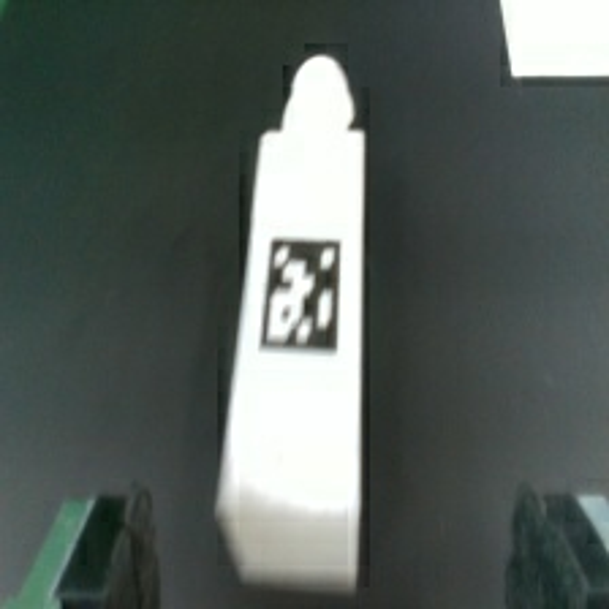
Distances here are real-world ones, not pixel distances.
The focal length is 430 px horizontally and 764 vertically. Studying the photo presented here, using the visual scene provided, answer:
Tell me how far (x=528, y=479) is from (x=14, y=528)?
0.490 ft

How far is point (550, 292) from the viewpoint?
0.453ft

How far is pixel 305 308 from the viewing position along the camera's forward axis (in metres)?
0.108

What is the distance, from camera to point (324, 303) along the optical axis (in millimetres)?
108

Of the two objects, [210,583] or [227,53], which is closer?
[210,583]

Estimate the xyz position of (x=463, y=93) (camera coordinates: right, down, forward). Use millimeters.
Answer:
(61, -46, 169)

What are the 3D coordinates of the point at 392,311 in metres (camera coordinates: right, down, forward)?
(0.028, 0.002, 0.141)

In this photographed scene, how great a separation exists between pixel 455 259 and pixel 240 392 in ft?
0.266

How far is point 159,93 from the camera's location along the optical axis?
7.28 inches

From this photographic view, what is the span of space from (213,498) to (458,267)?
8.9 cm

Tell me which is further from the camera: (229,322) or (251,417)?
(229,322)

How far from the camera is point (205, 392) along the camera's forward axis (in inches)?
5.40

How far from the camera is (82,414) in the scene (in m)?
0.138

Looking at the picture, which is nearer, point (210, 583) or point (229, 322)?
point (210, 583)

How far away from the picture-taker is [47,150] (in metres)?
0.180

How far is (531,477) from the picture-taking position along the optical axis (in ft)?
0.394

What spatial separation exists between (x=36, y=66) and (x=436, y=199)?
0.181 metres
